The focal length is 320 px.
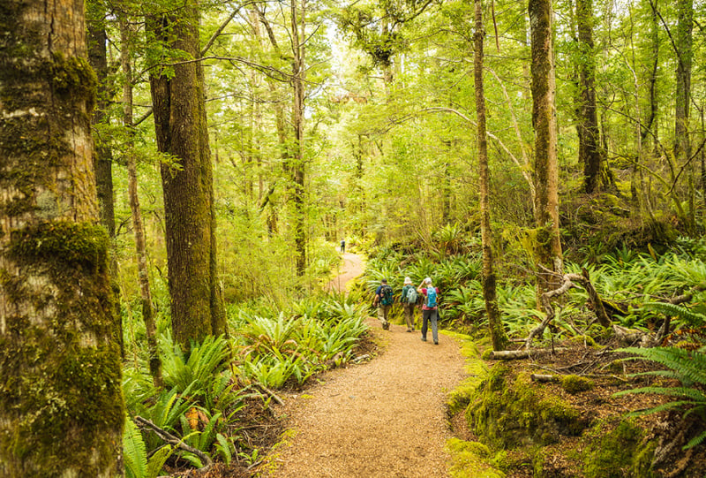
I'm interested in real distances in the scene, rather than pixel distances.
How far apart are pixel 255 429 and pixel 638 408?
398cm

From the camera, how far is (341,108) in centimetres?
1745

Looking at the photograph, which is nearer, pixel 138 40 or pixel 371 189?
pixel 138 40

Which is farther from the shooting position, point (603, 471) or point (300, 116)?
point (300, 116)

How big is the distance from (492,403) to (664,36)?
32.2 ft

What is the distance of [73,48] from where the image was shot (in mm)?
1556

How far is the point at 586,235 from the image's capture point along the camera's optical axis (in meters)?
9.24

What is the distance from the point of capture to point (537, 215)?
18.9 feet

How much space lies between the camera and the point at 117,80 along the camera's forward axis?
3711 millimetres

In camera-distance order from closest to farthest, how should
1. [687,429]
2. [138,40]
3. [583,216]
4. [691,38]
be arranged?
1. [687,429]
2. [138,40]
3. [691,38]
4. [583,216]

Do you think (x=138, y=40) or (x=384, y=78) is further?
(x=384, y=78)

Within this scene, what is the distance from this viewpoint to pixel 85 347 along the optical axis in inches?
59.6

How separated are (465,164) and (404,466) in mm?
10224

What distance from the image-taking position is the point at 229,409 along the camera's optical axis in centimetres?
429

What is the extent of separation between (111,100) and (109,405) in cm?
406

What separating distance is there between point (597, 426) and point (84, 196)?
11.8ft

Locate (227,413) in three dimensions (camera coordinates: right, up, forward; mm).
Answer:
(-1628, -2262, 4207)

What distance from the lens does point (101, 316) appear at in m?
1.61

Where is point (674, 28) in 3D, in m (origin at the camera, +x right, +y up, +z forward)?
(7.71, 5.03, 7.79)

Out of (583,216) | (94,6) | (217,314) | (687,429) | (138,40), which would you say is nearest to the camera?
(687,429)

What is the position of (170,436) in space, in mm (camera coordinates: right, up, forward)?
(-1836, -1991, 3273)

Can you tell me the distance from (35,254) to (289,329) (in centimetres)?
579

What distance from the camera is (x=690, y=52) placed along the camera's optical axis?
7293 millimetres
